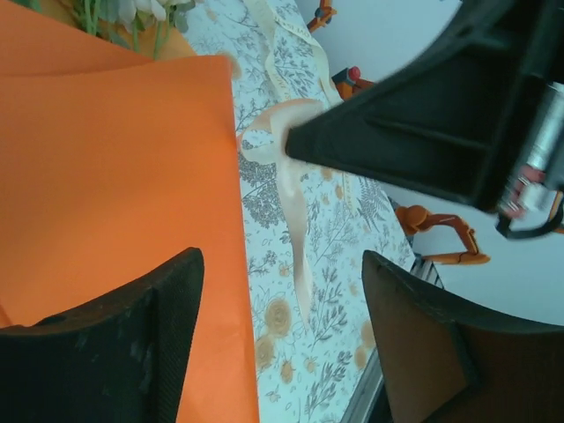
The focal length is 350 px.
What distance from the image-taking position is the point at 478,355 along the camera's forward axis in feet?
0.197

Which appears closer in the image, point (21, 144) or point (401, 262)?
point (21, 144)

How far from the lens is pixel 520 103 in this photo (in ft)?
0.411

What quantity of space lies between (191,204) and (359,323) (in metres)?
0.313

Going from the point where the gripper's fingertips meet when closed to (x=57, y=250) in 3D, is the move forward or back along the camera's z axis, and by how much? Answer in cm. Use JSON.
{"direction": "forward", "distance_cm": 4.7}

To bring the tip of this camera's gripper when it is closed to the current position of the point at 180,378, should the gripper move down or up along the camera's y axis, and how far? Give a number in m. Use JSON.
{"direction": "down", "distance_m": 0.038}

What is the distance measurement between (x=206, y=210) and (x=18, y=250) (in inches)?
5.14

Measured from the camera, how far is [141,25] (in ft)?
1.036

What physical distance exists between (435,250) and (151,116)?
0.646m

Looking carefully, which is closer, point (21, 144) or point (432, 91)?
point (432, 91)

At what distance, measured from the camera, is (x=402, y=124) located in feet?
0.458

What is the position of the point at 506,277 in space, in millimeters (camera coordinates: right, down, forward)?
(443, 126, 665)

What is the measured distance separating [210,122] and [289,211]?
175 millimetres

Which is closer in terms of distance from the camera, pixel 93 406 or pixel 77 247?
pixel 93 406

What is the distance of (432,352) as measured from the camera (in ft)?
0.257

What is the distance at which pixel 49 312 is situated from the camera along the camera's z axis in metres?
0.185

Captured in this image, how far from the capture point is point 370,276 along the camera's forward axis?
0.132m

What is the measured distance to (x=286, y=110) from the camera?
5.82 inches

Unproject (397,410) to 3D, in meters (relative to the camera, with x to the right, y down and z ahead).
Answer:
(0.036, 0.060, 0.103)

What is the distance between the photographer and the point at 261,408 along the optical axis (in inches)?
12.57

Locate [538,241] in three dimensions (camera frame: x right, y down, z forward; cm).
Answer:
(46.6, 5.2, 61.1)

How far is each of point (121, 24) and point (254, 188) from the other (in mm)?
203

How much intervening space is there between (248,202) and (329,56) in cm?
44.7

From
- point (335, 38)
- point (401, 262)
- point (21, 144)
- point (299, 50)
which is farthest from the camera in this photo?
point (335, 38)

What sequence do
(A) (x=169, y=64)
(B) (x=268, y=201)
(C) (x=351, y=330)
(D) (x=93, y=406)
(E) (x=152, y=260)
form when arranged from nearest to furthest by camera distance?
1. (D) (x=93, y=406)
2. (E) (x=152, y=260)
3. (A) (x=169, y=64)
4. (B) (x=268, y=201)
5. (C) (x=351, y=330)

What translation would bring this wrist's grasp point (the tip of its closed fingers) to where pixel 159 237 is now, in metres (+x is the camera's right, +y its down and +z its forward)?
(-0.086, -0.001, 0.098)

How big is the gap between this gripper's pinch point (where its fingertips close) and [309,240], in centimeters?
29.9
